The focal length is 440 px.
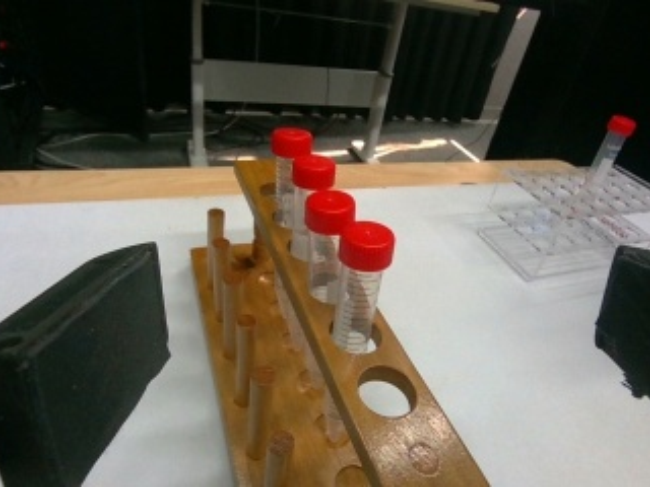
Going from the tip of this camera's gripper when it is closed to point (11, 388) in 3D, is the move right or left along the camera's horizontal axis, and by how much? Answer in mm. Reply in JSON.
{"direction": "left", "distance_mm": 52}

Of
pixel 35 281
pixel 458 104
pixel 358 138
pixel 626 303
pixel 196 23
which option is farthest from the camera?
pixel 458 104

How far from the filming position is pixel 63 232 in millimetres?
345

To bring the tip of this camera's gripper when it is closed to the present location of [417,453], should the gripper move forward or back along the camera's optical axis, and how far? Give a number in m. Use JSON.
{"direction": "forward", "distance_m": 0.034}

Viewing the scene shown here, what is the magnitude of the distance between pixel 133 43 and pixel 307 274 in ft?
4.87

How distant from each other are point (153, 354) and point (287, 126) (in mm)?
2191

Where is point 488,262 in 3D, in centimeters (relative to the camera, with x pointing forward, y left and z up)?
(40.1, -15.1, -1.8)

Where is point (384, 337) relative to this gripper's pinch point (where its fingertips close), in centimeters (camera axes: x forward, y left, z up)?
(7.4, -1.2, -3.2)

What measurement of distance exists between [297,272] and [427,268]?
19.4 cm

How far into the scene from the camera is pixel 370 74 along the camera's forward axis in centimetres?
180.0

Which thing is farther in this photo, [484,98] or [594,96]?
[484,98]

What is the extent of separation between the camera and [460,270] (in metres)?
0.38

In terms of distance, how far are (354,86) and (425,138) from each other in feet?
2.27

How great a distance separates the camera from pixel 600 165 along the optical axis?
41.8cm

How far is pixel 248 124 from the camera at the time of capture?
6.999ft

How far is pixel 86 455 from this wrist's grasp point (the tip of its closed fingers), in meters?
0.07

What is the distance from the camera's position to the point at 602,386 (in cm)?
29.8

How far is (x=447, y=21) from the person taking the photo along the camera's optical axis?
7.408 ft

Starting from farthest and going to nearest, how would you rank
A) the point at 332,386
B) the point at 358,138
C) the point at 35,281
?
the point at 358,138 > the point at 35,281 > the point at 332,386

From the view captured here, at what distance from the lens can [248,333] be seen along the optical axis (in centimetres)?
20.1

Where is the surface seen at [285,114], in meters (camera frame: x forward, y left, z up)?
(2.313, 0.205, 0.673)

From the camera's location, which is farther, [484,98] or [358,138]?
[484,98]

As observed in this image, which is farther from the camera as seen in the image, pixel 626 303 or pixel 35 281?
pixel 35 281

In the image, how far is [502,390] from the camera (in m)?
0.28

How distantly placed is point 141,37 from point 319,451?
1520mm

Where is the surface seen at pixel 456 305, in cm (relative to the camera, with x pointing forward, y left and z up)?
(34.5, -10.4, -4.9)

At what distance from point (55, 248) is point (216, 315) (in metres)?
0.15
